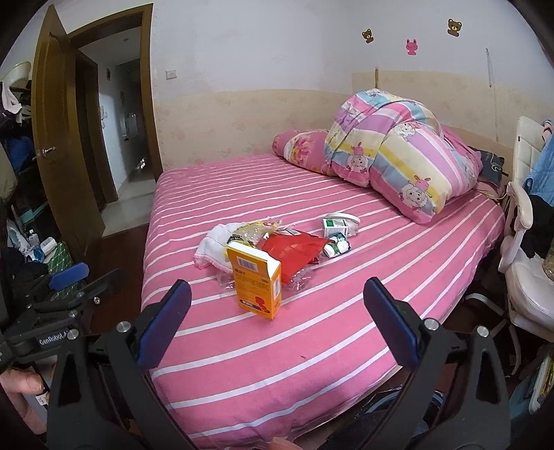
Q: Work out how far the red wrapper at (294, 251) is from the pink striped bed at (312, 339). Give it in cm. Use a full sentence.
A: From the red wrapper at (294, 251) to the pink striped bed at (312, 339) it is 17.1 centimetres.
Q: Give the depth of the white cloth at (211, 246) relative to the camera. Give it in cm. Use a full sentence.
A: Measured from the camera, the white cloth at (211, 246) is 45.8 centimetres away.
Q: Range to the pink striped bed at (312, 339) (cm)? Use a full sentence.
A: The pink striped bed at (312, 339) appears at a camera distance of 32.8 centimetres.
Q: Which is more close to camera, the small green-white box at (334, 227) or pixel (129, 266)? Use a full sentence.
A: Of pixel (129, 266) and the small green-white box at (334, 227), the one nearer the lens is the small green-white box at (334, 227).
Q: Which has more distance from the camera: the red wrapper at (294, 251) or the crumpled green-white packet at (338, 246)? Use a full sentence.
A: In terms of distance to the camera, between the crumpled green-white packet at (338, 246) and the red wrapper at (294, 251) the larger belongs to the crumpled green-white packet.
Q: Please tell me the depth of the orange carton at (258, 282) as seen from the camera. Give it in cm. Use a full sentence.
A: The orange carton at (258, 282) is at a depth of 31.4 centimetres.
